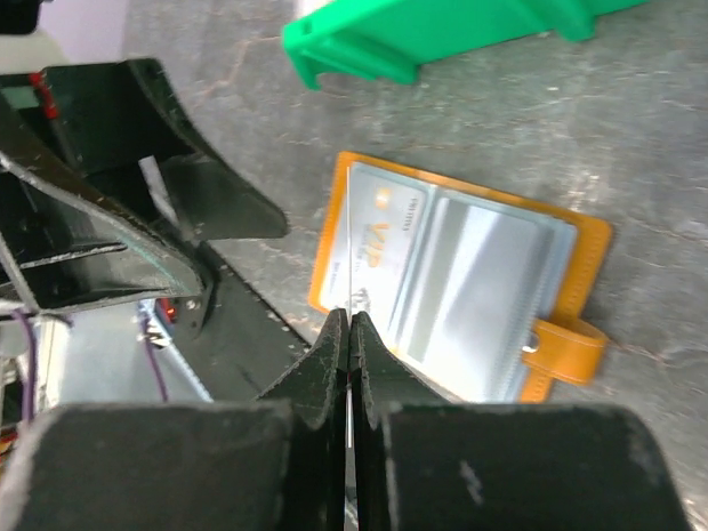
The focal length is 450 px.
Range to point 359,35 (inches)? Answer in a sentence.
Point 359,35 has a depth from the camera of 7.7 inches.
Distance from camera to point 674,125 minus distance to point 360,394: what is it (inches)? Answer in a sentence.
Behind point 360,394, at a greater camera distance, sits point 674,125, by 3.4 inches.
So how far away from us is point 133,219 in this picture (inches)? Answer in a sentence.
Point 133,219 sits 6.9 inches from the camera.
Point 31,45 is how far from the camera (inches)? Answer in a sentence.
The depth of point 31,45 is 8.3 inches.
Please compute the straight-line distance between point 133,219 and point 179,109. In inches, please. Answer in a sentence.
Going straight from point 133,219 to point 179,109 covers 3.7 inches.
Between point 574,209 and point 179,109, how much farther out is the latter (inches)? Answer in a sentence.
The difference in camera distance, point 179,109 minus point 574,209, is 1.9 inches.
